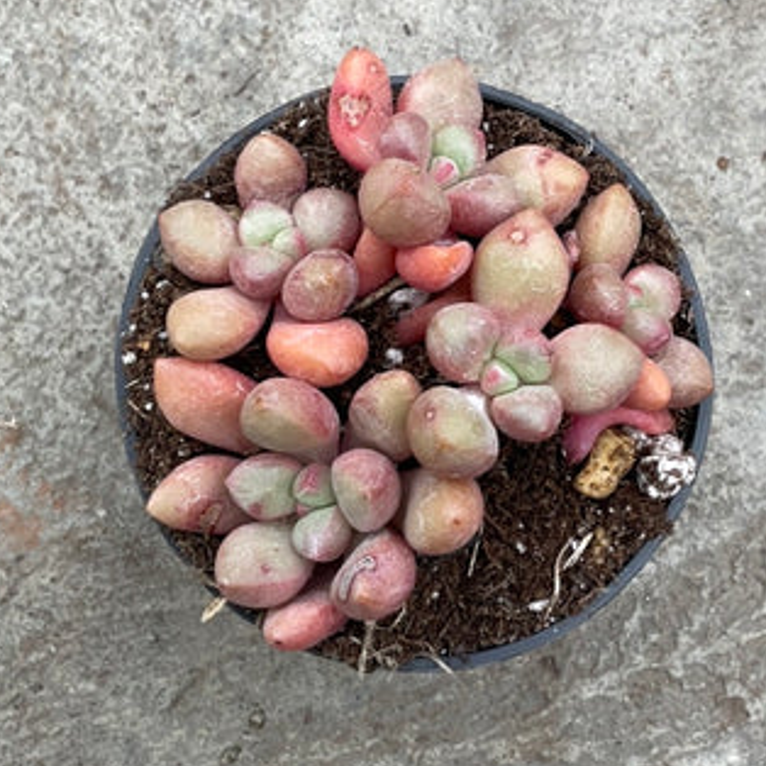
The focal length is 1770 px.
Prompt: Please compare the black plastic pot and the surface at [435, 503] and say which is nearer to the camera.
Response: surface at [435, 503]

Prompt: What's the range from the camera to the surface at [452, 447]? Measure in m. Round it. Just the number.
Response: 0.21

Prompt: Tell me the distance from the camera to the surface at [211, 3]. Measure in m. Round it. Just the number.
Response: 0.31

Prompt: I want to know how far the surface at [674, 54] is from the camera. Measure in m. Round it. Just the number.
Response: 0.32

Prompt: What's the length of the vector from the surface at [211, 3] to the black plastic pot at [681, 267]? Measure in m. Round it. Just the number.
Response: 0.11

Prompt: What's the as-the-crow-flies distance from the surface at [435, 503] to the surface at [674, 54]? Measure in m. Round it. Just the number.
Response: 0.13

